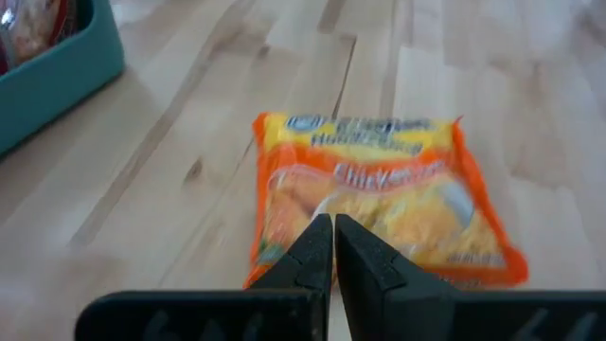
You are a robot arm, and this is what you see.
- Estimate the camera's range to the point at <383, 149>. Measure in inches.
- 7.3 in
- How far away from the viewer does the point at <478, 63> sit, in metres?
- 0.296 m
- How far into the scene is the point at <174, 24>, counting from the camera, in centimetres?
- 31.1 cm
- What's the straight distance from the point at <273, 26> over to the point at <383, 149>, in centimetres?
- 20.8 cm
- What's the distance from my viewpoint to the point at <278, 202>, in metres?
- 0.162 m
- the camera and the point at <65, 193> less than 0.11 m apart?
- no
